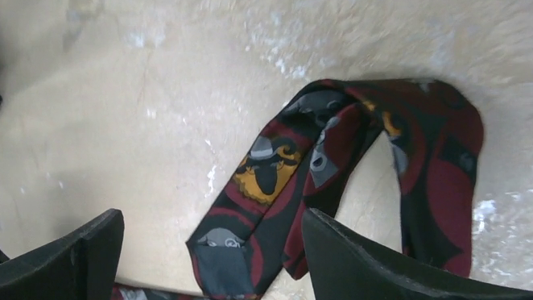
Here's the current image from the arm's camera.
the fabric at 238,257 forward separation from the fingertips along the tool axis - 0.051 meters
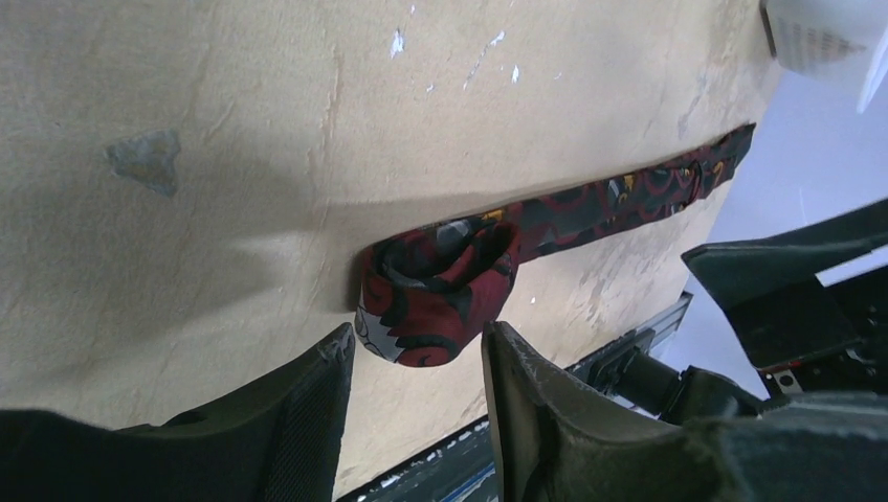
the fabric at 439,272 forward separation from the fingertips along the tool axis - 0.047 meters
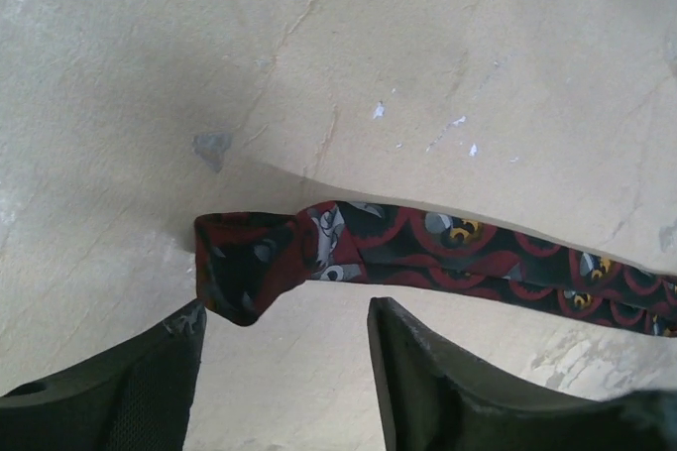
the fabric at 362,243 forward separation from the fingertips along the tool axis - 0.063 meters
